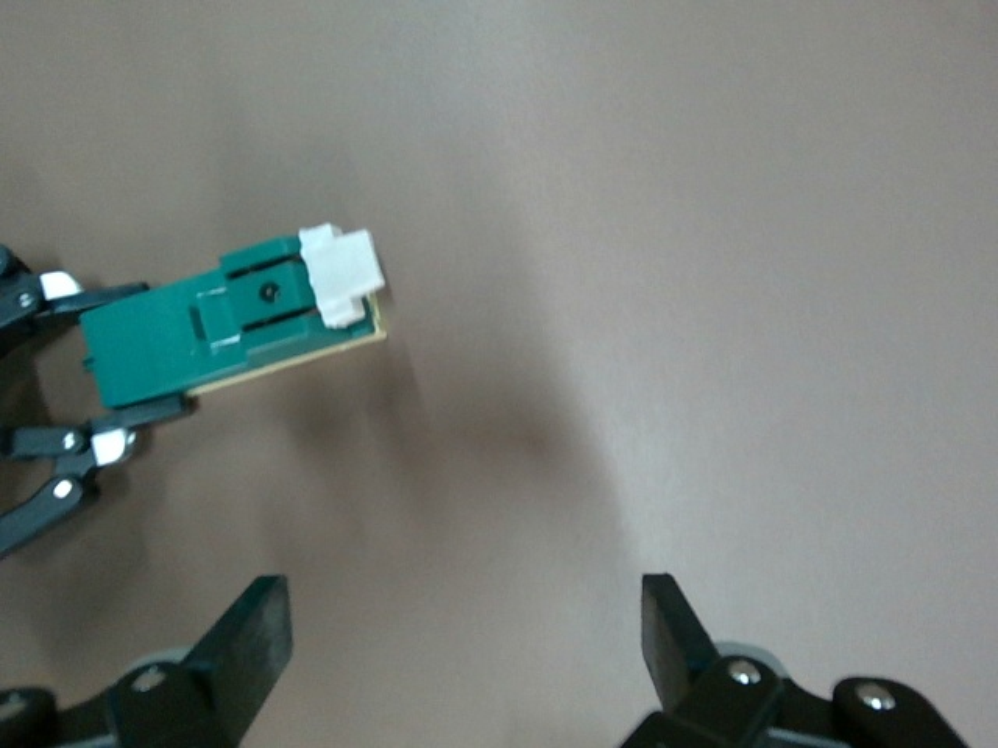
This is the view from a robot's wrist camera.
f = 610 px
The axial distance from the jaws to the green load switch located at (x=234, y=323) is 91 mm.
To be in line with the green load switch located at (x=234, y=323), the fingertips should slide 98 mm left.
